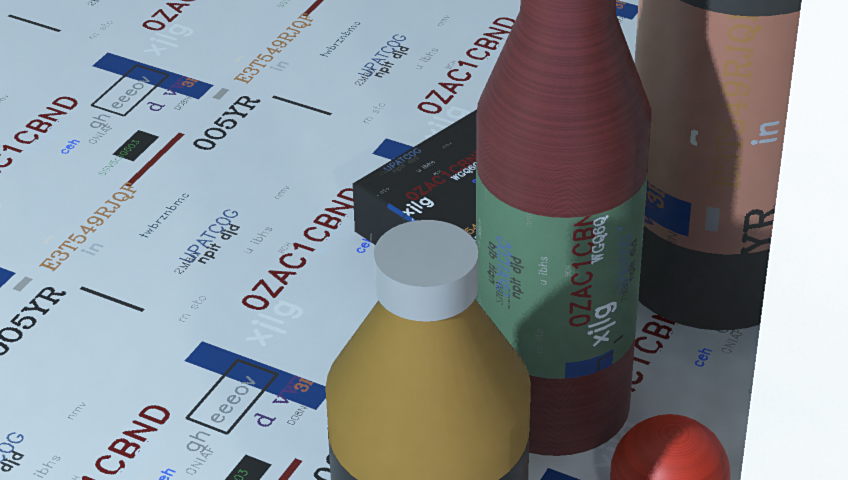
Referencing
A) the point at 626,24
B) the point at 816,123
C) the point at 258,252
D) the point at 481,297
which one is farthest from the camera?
the point at 626,24

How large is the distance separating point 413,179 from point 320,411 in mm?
119

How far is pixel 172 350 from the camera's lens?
31.24 inches

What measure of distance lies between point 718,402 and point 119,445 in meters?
0.231

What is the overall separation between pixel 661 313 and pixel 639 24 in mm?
126

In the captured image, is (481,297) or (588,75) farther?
(481,297)

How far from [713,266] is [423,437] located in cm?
23.6

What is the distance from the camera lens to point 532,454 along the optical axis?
0.746 m

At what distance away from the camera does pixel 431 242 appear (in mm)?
572

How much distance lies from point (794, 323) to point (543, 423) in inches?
10.11

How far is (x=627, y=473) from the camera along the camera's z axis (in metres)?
0.695

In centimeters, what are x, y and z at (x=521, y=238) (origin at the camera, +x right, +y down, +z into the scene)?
(3.4, -0.1, 68.3)

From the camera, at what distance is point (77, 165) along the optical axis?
34.99 inches

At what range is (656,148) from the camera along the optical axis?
2.491ft

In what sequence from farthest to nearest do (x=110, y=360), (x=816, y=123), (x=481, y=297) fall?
(x=110, y=360) > (x=481, y=297) > (x=816, y=123)

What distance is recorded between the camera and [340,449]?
1.956ft

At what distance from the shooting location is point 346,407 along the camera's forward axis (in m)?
0.587

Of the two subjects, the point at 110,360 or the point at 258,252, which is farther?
the point at 258,252

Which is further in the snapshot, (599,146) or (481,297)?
(481,297)

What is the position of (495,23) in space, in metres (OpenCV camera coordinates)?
(0.035, -0.106, 0.974)

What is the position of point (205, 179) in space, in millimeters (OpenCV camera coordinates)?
(-97, -27, 880)

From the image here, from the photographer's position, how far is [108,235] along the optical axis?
0.850 meters

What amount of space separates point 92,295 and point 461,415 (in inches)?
11.26
